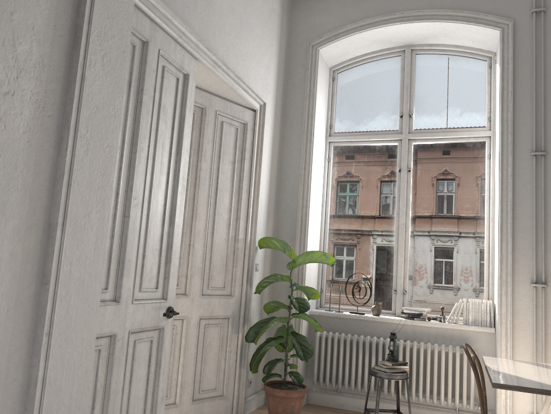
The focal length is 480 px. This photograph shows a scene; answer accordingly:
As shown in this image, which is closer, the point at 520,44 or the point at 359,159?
the point at 520,44

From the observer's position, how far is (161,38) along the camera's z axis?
3.10 metres

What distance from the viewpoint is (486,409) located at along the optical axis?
3.24 meters

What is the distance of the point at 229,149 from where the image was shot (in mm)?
4304

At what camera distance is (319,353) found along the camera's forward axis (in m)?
4.89

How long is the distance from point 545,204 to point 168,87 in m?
3.34

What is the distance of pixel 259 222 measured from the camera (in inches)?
183

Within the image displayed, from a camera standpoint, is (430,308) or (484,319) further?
(430,308)

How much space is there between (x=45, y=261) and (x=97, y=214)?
404mm

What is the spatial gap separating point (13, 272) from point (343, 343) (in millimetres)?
3390

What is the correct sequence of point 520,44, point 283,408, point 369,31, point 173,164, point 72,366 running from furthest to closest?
point 369,31 > point 520,44 > point 283,408 > point 173,164 > point 72,366

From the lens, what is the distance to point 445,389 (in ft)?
14.8

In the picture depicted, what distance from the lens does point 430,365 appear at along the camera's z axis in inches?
178

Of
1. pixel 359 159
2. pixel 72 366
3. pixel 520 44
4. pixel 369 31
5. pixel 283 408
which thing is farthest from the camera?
pixel 359 159

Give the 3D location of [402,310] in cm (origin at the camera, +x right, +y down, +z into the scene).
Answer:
(132, 103, 495)

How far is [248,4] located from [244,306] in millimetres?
2727

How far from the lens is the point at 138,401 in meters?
2.98

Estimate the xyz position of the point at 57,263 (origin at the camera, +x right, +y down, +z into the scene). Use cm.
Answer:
(-105, 25, 230)

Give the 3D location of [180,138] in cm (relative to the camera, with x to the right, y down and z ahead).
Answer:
(-67, -51, 336)

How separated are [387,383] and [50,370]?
323 cm

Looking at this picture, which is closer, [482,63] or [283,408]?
[283,408]

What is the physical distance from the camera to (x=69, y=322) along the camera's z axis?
2.38m

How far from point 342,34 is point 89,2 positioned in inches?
128
